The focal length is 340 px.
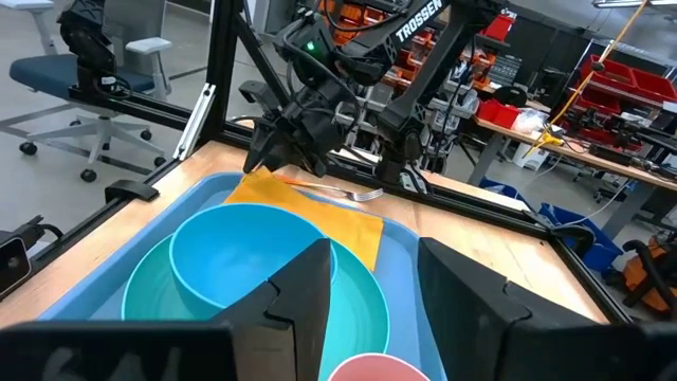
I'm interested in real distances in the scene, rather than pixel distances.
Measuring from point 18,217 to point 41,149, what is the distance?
0.627 metres

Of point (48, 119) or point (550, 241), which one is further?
point (48, 119)

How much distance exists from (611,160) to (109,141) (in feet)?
10.382

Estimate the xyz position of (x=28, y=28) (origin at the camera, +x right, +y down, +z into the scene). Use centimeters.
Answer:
(-303.9, -160.1, 330.9)

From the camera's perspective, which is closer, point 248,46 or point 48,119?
point 248,46

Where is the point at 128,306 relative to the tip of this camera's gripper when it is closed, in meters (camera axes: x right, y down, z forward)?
(-0.185, 0.075, 0.170)

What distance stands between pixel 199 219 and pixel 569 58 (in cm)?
453.8

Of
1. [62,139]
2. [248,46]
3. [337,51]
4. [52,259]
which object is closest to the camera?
[52,259]

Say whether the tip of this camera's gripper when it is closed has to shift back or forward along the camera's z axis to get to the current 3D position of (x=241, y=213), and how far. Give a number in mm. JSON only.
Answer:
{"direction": "forward", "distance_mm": 237}

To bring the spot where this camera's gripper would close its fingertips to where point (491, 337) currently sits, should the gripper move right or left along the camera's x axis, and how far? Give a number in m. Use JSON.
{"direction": "right", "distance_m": 0.018}

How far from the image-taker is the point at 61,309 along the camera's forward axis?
10.64 inches

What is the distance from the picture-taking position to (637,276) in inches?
86.88

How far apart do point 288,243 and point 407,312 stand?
7.01 inches

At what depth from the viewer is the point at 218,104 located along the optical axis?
639 mm

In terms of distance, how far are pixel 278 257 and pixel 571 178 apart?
4760mm

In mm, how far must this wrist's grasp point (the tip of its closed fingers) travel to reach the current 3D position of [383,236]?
442

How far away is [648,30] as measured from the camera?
3.933 metres

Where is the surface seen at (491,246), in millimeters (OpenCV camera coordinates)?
(276, 97, 625)

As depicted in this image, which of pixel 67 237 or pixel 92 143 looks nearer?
pixel 67 237

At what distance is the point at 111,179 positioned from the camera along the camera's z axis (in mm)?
1813

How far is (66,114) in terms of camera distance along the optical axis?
2.264m

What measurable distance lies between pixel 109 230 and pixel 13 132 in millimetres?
2224

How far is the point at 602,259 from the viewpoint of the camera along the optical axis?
2.427 metres

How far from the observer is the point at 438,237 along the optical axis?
1.959ft

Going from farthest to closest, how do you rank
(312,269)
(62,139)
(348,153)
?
(62,139) → (348,153) → (312,269)

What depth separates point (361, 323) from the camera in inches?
13.87

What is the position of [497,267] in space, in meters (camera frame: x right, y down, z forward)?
(0.261, 0.124, 0.567)
